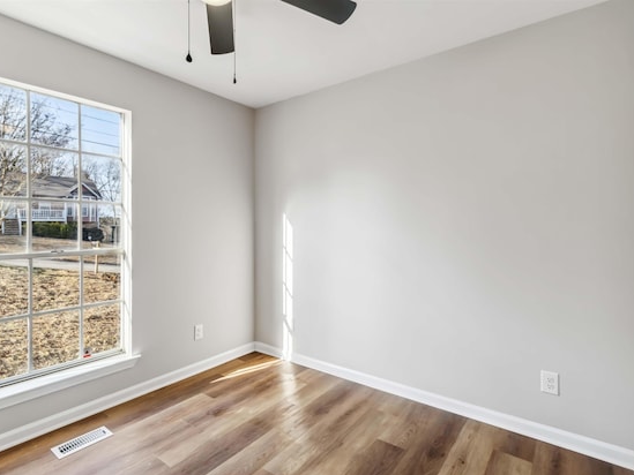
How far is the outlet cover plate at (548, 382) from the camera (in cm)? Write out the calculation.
Endpoints: (549, 371), (549, 394)
Real span ~ 14.0 cm
Apparent span = 394 - 371 = 23 px
Focal length ~ 360 px
Distance = focal length * real span / apparent span = 360 * 14.0 / 23 = 219.1 cm
